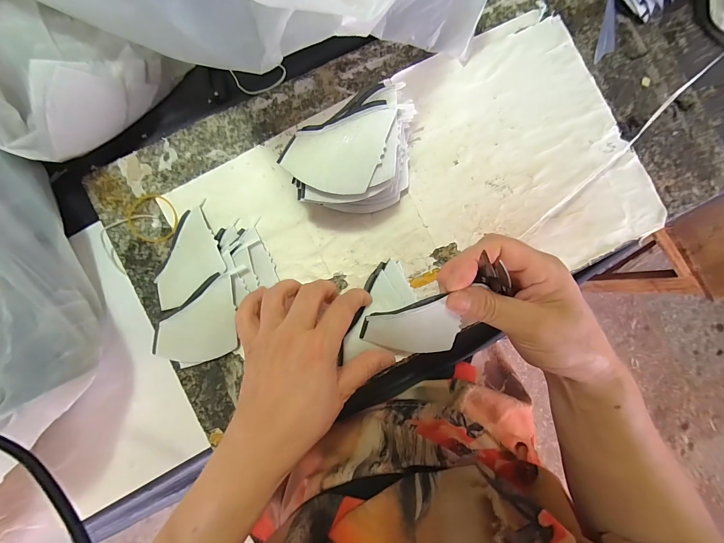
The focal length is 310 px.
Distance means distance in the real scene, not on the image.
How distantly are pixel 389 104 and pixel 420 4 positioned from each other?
127mm

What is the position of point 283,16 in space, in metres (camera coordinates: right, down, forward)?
(-0.058, -0.190, 0.232)

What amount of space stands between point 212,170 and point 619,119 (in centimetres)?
41.5

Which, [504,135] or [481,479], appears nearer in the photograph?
[481,479]

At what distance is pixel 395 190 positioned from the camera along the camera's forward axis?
290 millimetres

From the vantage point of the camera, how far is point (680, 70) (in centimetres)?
32.5

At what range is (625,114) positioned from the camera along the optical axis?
322 mm

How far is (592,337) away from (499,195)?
0.160 metres

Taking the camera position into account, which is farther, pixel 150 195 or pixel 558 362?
pixel 150 195

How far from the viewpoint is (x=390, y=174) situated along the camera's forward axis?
0.251 m

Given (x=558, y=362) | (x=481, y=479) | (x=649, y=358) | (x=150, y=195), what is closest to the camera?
(x=558, y=362)

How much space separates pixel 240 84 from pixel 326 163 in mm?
174

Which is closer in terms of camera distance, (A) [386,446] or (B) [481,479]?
(B) [481,479]

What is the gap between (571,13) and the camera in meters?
0.323

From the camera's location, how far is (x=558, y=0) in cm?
32.4

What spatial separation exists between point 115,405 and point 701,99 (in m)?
0.680

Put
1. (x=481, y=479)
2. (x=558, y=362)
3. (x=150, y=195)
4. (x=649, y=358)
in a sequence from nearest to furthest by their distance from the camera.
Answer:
(x=558, y=362)
(x=481, y=479)
(x=150, y=195)
(x=649, y=358)

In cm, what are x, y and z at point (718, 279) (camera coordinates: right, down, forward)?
(64.3, 1.3, 56.3)

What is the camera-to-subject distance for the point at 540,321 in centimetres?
20.5

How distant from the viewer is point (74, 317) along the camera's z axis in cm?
26.7

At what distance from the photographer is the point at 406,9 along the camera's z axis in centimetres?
28.7

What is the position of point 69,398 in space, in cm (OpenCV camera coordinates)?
(-23.4, 10.1, 24.9)

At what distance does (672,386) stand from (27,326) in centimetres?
162.1
